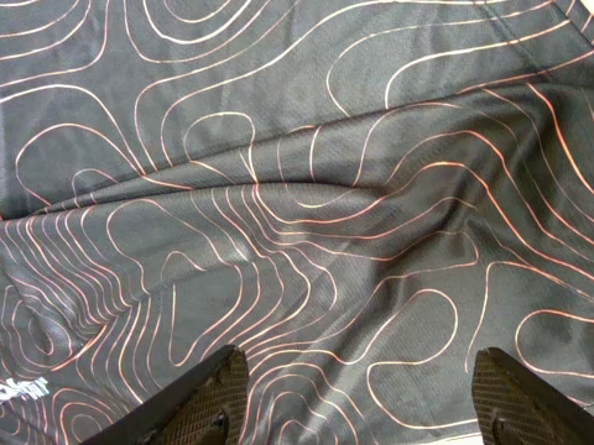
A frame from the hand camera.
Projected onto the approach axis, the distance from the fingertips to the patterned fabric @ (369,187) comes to 11 centimeters.
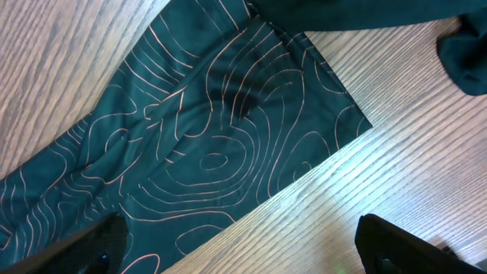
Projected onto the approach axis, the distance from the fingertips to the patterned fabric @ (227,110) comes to 14 centimeters.
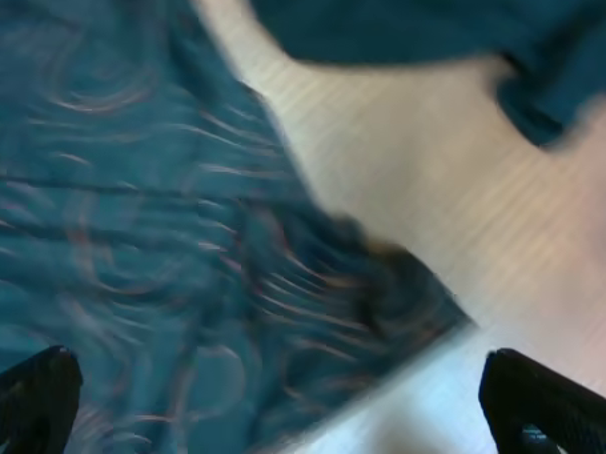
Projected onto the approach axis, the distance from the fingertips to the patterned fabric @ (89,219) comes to 21 centimeters.
